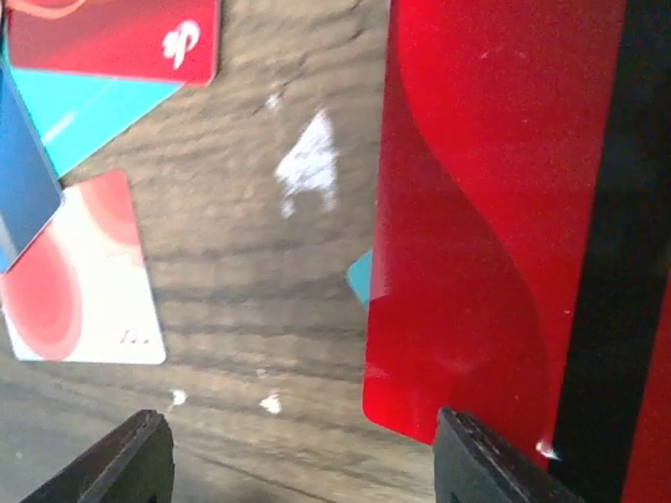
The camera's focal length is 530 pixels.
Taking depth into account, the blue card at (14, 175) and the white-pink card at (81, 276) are 4.3 cm apart.
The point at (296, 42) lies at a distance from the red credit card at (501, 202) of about 5.1 cm.
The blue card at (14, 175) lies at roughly 16.4 cm from the camera.
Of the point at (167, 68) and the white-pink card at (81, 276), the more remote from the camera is the white-pink card at (81, 276).
